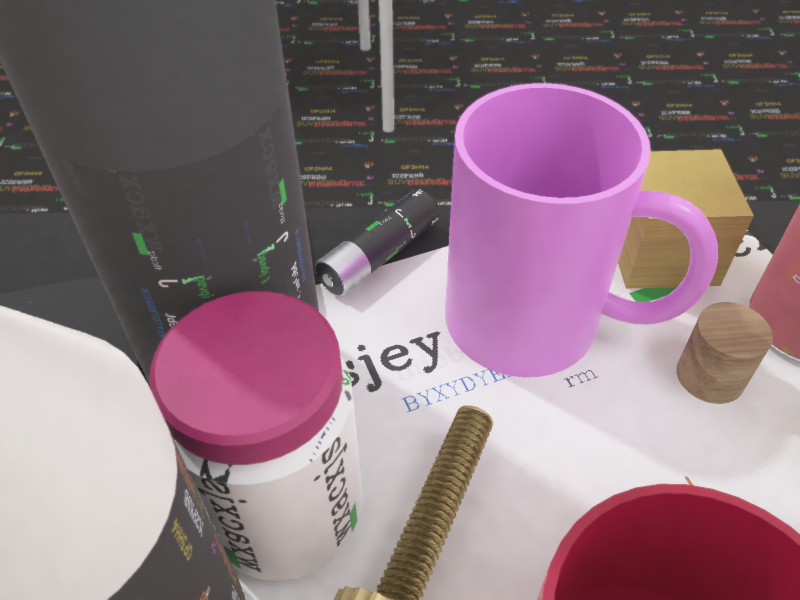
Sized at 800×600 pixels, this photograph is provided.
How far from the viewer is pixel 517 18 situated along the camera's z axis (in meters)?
2.22

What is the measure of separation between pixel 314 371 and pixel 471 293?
11.3 centimetres

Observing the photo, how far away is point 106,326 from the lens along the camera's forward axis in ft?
1.07

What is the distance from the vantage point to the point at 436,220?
1.295 feet

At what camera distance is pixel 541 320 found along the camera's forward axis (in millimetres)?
308

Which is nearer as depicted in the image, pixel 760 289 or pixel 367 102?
pixel 760 289

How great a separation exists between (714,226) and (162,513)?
0.900 ft

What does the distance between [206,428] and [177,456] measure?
2.3 centimetres

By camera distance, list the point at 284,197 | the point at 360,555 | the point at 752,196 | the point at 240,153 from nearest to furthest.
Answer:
the point at 240,153 → the point at 284,197 → the point at 360,555 → the point at 752,196

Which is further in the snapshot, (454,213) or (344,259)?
(344,259)

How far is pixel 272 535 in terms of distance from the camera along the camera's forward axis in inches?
9.64

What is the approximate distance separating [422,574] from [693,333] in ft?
0.51

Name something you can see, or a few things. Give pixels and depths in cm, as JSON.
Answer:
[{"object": "battery", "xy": [376, 242], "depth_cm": 36.9}, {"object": "cylinder", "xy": [723, 352], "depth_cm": 30.6}]

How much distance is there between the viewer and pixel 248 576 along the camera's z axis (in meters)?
0.28

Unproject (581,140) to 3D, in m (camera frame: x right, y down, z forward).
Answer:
(0.076, -0.067, 0.317)

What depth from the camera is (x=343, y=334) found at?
35.6 centimetres

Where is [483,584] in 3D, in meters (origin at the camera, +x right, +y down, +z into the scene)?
(0.031, 0.105, 0.279)

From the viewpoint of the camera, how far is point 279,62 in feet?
0.71
